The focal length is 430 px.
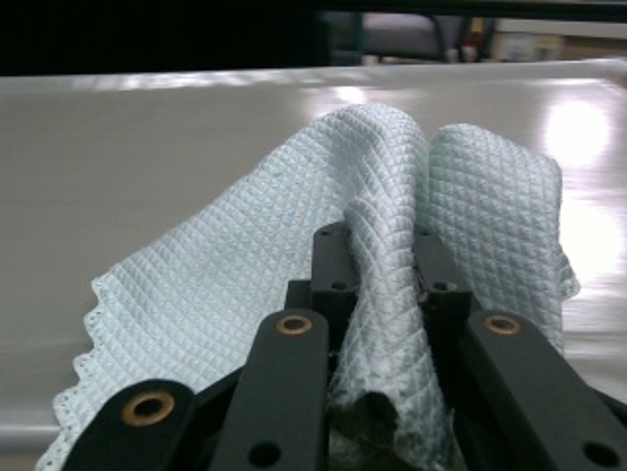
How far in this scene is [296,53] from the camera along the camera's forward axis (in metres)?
1.462

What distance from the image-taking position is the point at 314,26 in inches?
55.96

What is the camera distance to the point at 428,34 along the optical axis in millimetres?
3023

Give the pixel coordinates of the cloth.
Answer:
(385, 295)

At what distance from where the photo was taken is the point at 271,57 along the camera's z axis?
4.740 feet
